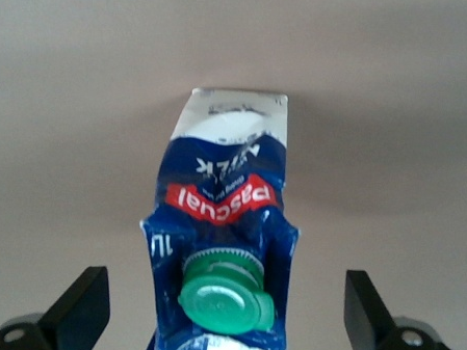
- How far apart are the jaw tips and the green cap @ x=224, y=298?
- 29mm
